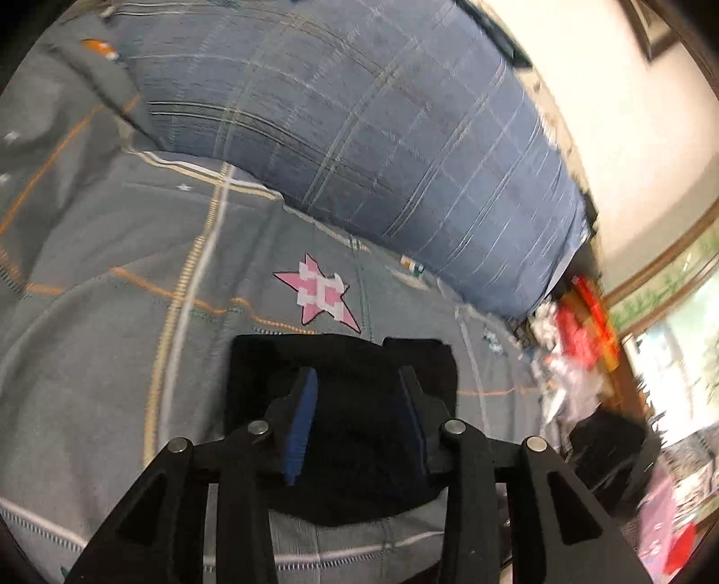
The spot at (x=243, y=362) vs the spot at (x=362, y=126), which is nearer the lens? It's the spot at (x=243, y=362).
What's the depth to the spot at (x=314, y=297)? Depth: 28.4cm.
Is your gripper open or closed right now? Open
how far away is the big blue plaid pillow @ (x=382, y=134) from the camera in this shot 34.1cm from the camera.
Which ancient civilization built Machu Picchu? The Inca
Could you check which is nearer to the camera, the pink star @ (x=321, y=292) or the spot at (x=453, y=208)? The pink star @ (x=321, y=292) is in front.
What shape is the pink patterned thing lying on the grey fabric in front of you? It is shaped like a five-pointed star.
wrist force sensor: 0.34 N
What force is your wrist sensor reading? My wrist force sensor reads 0.34 N.
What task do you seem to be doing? Handling a black cloth on a bed
